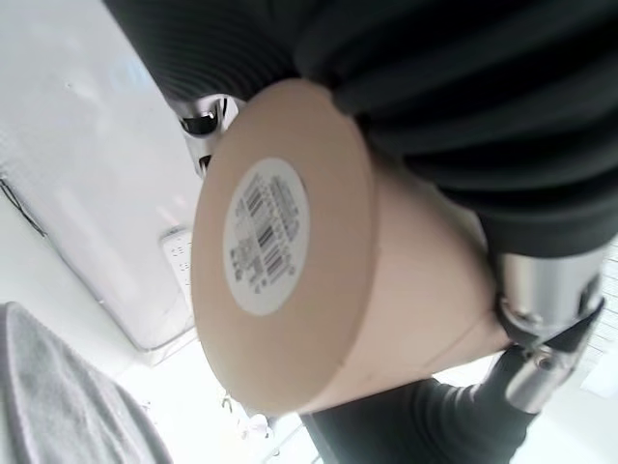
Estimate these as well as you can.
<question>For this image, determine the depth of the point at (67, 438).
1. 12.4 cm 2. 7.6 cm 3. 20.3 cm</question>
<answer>3</answer>
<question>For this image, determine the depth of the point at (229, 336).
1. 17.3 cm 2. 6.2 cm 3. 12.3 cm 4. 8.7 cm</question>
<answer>4</answer>
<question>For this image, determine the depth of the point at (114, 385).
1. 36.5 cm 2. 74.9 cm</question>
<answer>1</answer>
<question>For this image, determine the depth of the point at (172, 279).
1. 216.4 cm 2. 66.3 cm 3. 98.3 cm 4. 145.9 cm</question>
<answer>2</answer>
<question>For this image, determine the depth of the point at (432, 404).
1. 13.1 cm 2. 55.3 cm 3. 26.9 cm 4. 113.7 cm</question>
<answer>1</answer>
